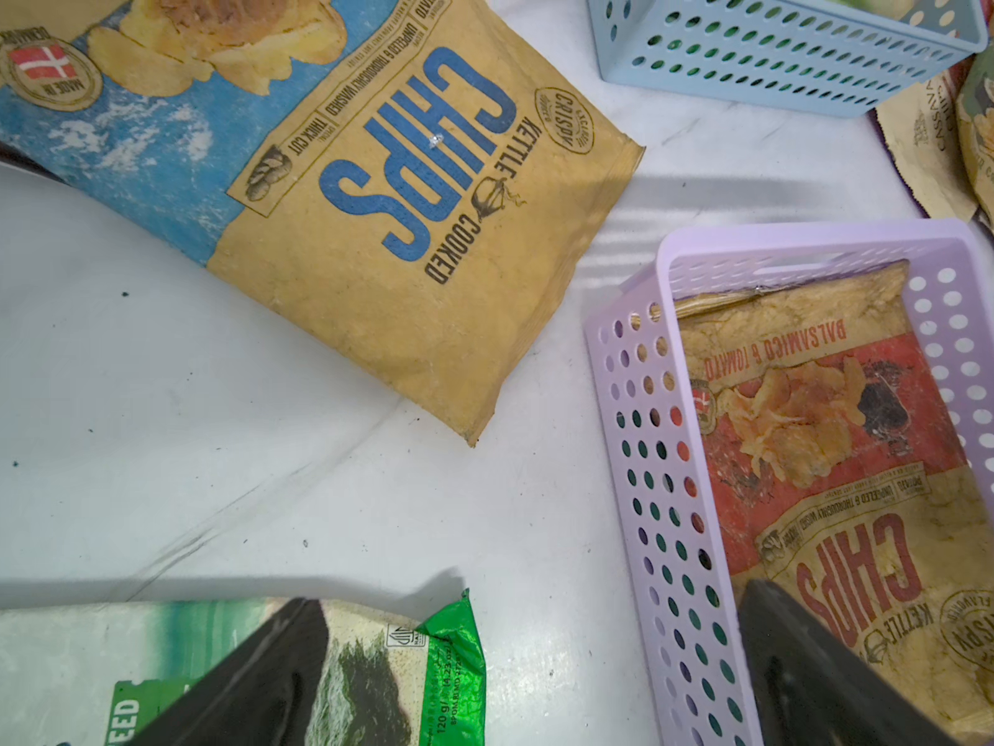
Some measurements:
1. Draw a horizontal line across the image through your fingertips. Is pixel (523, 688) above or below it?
In the image, pixel (523, 688) is below the fingertips.
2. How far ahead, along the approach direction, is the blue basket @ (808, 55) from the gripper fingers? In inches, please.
10.7 in along the approach axis.
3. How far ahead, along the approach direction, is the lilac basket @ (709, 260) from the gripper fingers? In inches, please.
5.2 in along the approach axis.
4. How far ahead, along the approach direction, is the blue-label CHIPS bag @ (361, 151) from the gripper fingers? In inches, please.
6.1 in along the approach axis.
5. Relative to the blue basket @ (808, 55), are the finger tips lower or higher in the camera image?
In the camera image, the finger tips appear lower than the blue basket @ (808, 55).
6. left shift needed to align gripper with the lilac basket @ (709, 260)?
Nope.
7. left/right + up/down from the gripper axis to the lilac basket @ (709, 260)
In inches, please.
The gripper should go 3.6 in to the right and 1.8 in up.
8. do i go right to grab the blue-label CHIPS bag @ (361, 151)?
Nope.
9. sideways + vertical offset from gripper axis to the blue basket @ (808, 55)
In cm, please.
To line the gripper up with the blue basket @ (808, 55) in its own frame, it should move 19.7 cm to the right and 14.0 cm up.
